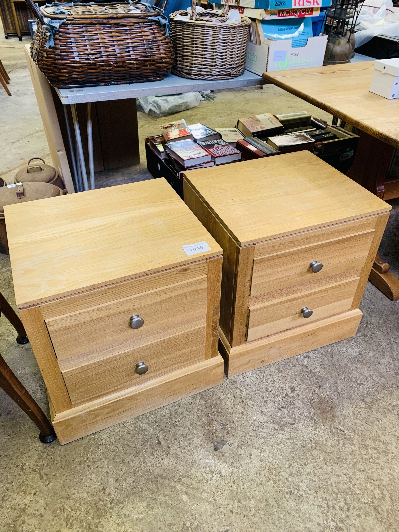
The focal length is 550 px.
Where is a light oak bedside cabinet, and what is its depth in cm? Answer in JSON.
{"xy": [117, 300], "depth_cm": 144.8}
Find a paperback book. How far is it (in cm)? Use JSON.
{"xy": [292, 142], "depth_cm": 229.0}
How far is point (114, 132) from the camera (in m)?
2.740
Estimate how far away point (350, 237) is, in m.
1.658
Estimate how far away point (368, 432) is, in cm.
165.1
